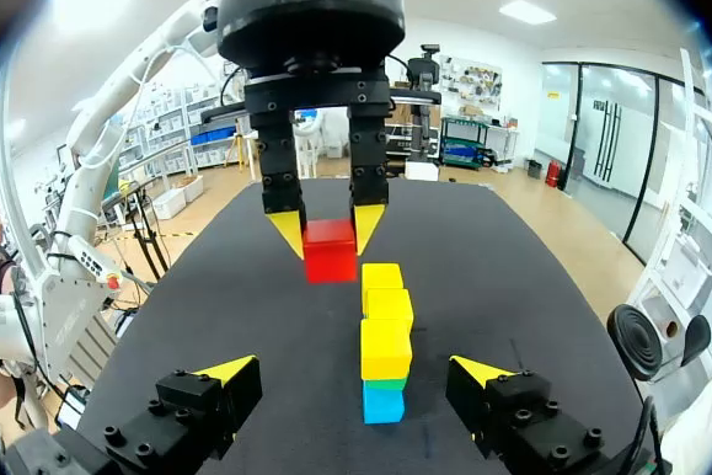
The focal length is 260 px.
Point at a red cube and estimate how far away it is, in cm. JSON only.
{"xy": [328, 240], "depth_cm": 15.3}
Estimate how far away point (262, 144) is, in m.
0.13
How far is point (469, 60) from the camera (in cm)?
298.3
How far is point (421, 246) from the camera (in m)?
0.40
